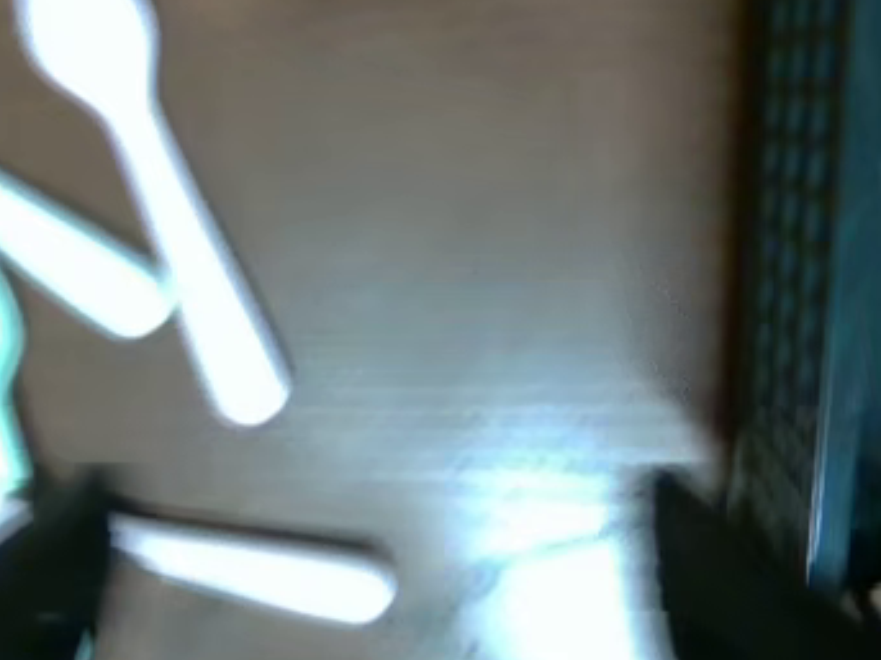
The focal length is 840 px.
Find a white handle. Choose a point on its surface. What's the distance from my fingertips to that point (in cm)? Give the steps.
Where the fingertips would meet: at (360, 507), depth ~ 9.5 cm
White handle: at (324, 581), depth ~ 27.2 cm
Forward = object depth - fingertip depth = 27.2 - 9.5 = 17.7 cm
Right of the fingertips ~ -1.3 cm
Down from the fingertips ~ 8.7 cm
Distance = sqrt(forward**2 + right**2 + down**2) = sqrt(17.7**2 + (-1.3)**2 + 8.7**2) = 19.8 cm
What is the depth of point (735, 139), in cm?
24.4
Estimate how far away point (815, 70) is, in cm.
19.1
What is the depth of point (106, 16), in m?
0.243
